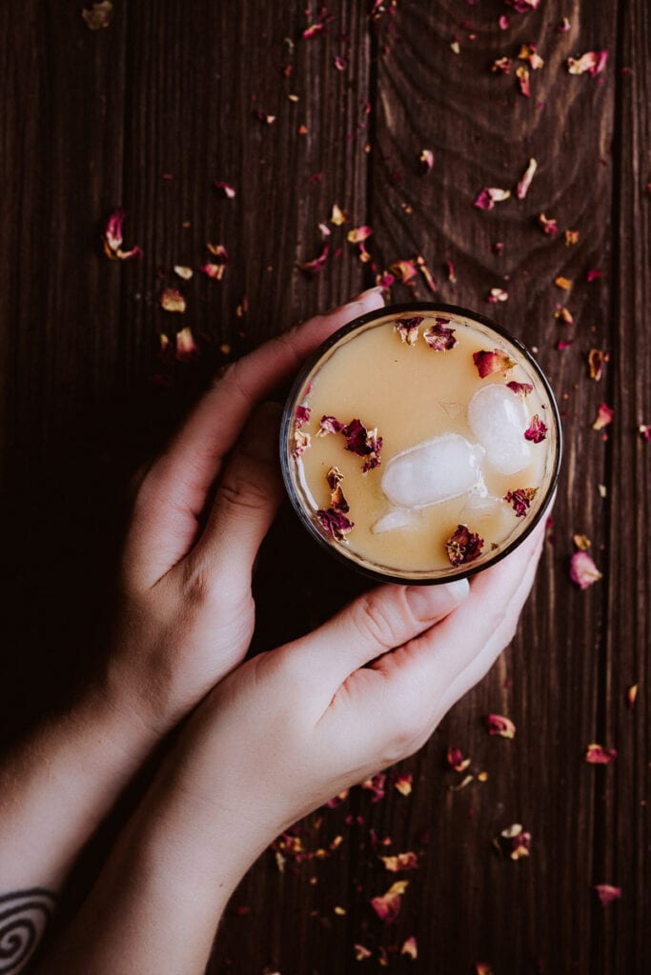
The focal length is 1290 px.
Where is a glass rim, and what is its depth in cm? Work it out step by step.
Pixel: (289, 424)
Endpoints: (406, 584), (416, 301)
Size in pixels = sqrt((416 - 406)^2 + (584 - 301)^2) = 283 px
True size: about 8.5 cm
Distance = focal length * true size / size in pixels = 1290 * 8.5 / 283 = 38.7 cm
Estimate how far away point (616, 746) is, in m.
0.481
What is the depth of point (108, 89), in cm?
47.1
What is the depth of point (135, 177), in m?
0.471
